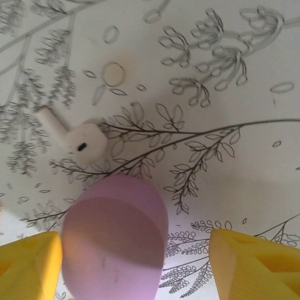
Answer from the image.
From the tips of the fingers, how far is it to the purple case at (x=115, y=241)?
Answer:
11 mm
